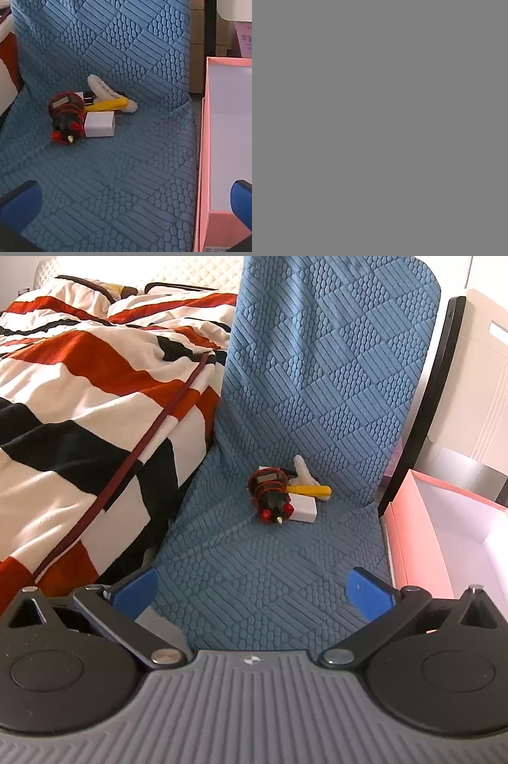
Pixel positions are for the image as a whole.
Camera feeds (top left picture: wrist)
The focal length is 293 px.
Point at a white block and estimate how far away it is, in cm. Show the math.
Location: (99, 125)
Endpoints: (83, 125), (115, 124)
Span in the image = √((115 - 83)² + (125 - 124)²) = 32 px
Real span ≈ 5.7 cm
Distance = focal length × real span / span in the image = 293 × 5.7 / 32 = 52.2 cm
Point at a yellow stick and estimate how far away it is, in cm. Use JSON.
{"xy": [105, 105], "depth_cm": 56.4}
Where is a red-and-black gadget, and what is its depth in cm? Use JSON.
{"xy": [64, 115], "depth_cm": 52.2}
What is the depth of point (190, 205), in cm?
40.0
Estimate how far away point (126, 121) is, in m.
0.575
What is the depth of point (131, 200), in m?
0.416
